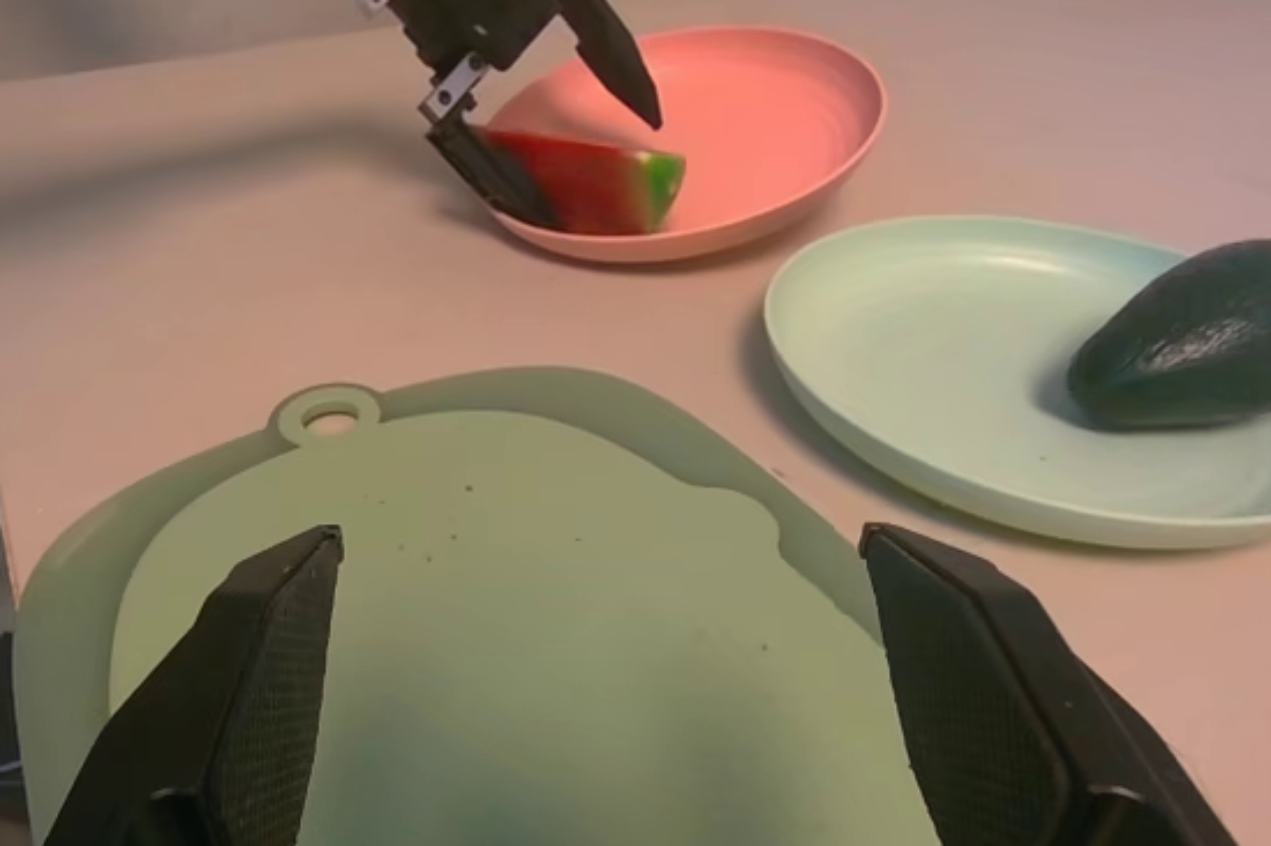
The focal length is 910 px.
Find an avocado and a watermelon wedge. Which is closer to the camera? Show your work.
Avocado: at (1188, 352), depth: about 26.7 cm
Watermelon wedge: at (608, 190), depth: about 37.6 cm
Compare the depths: 26.7 < 37.6
Answer: avocado
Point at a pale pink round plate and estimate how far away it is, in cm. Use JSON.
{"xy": [772, 112], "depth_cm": 45.0}
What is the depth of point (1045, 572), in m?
0.26
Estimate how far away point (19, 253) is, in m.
0.38
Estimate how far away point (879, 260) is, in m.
0.35
